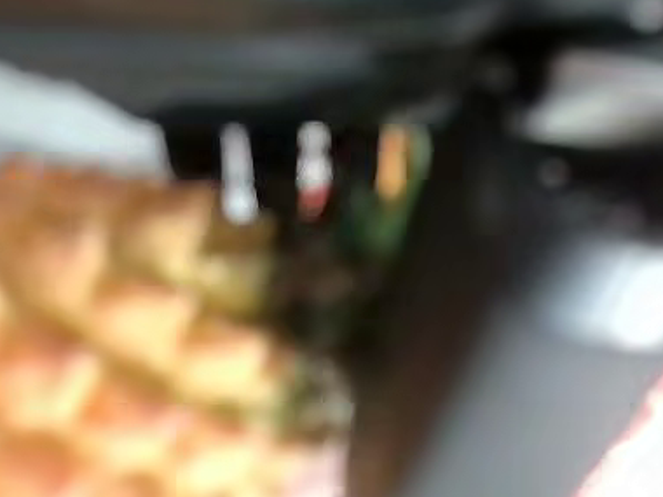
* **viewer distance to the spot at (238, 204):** 11.6 centimeters
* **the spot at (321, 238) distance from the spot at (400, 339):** 4.6 centimeters
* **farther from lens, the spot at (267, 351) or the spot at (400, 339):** the spot at (267, 351)
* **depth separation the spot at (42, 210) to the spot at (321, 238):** 2.4 centimeters
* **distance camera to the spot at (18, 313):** 8.2 centimeters
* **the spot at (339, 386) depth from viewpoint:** 11.0 centimeters
